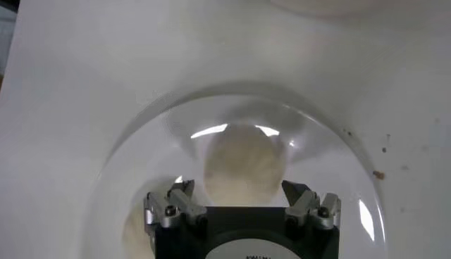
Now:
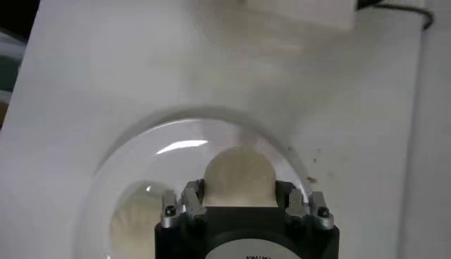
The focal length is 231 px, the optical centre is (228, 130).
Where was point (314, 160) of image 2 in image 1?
[383, 149]
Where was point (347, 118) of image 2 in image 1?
[428, 93]
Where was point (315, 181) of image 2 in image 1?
[382, 176]
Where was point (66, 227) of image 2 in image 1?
[74, 230]
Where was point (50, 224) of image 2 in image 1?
[55, 226]
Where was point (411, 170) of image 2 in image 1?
out of view
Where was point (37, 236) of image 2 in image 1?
[42, 240]
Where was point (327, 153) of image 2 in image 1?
[400, 140]
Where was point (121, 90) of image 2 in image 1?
[132, 62]
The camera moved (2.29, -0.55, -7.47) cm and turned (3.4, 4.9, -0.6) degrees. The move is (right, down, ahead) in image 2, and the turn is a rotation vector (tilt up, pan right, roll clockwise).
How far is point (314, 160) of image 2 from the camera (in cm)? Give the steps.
In image 1: (383, 149)
Lens distortion: small
Corrected for the turn = (383, 149) rotated by (-3.4, -4.9, 0.6) degrees = (356, 163)
Parallax in x = 356 - 314 = 42 px
Pixels from centre = 356 - 228 = 128 px
Depth = (focal length × move right - pixels from centre × move ahead) / parallax = (231 × 2.29 - 128 × (-7.47)) / 42 = (528.99 - (-956.16)) / 42 = 1485.15 / 42 = 35.4 cm
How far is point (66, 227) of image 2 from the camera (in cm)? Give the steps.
In image 1: (74, 230)
Lens distortion: small
Corrected for the turn = (74, 230) rotated by (-3.4, -4.9, 0.6) degrees = (37, 252)
Parallax in x = 37 - 66 = -29 px
Pixels from centre = 37 - 228 = -191 px
Depth = (focal length × move right - pixels from centre × move ahead) / parallax = (231 × 2.29 - (-191) × (-7.47)) / (-29) = (528.99 - 1426.77) / (-29) = -897.78 / (-29) = 31.0 cm
